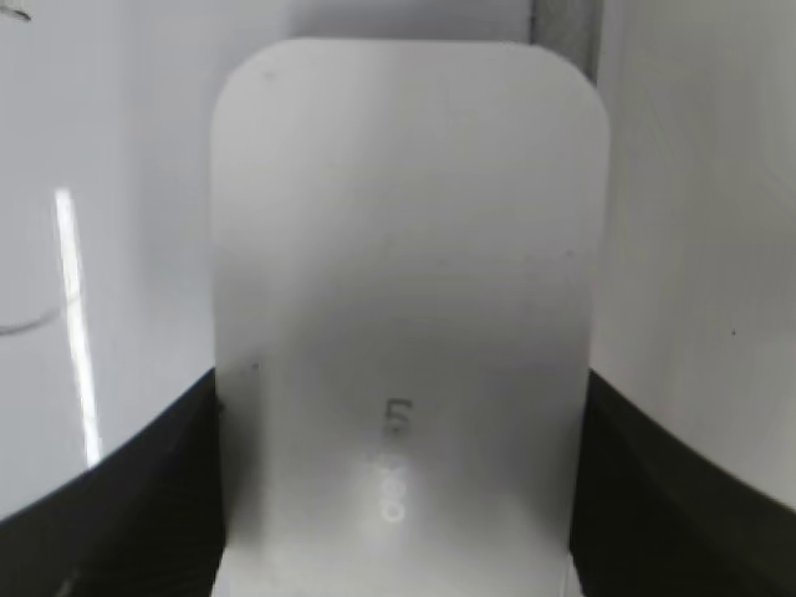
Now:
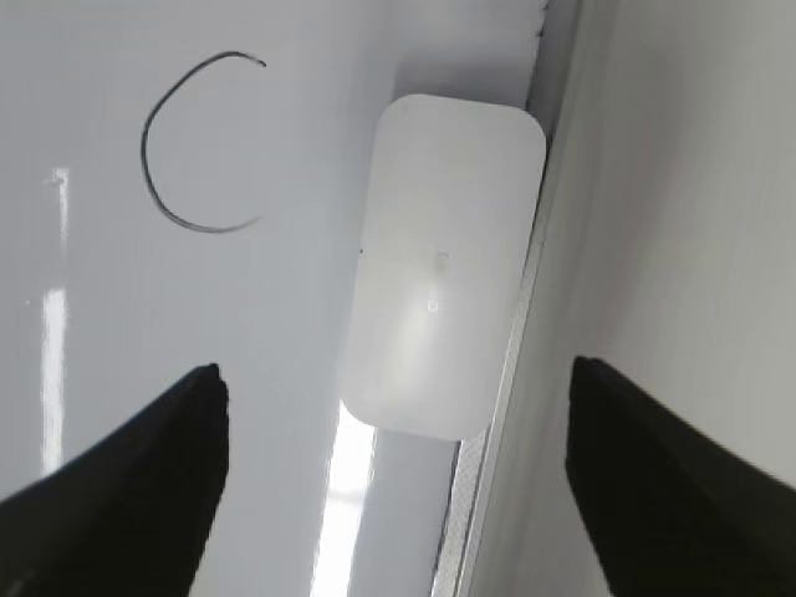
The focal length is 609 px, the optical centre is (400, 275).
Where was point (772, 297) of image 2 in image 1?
out of view
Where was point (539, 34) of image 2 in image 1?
out of view
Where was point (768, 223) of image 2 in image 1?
out of view
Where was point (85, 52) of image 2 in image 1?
out of view
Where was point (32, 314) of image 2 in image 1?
out of view
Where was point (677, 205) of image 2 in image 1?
out of view
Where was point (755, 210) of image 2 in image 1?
out of view
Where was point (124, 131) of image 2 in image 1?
out of view
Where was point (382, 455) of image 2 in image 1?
out of view
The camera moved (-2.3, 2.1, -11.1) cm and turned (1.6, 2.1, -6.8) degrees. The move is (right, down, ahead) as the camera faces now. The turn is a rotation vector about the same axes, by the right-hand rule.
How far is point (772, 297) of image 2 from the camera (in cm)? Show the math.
In image 1: out of view, so can't triangulate
Depth by eye ≈ 25.3 cm
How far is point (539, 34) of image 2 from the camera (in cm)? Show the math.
In image 1: out of view, so can't triangulate
Depth by eye ≈ 23.3 cm
